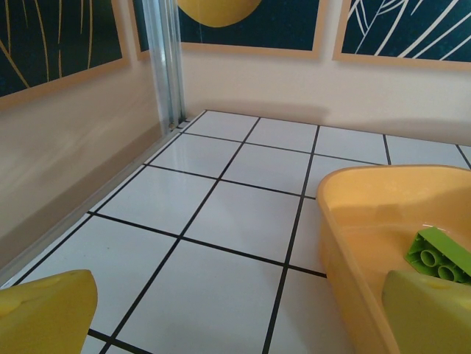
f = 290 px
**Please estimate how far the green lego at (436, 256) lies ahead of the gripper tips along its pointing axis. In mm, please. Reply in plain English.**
To be level with the green lego at (436, 256), the gripper must still advance 102 mm.

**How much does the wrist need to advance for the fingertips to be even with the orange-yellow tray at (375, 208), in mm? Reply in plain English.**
The forward offset of the orange-yellow tray at (375, 208) from the gripper's fingertips along the gripper's pointing direction is 158 mm.

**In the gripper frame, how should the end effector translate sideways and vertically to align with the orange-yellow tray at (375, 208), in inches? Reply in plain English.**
To center the orange-yellow tray at (375, 208) on the tool axis, the gripper moves 5.0 in to the right and 2.8 in down.

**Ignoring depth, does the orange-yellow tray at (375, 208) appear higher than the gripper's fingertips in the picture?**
Yes.

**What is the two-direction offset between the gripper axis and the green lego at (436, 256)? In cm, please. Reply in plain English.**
To line the gripper up with the green lego at (436, 256) in its own frame, it should move 15.1 cm to the right and 7.8 cm down.

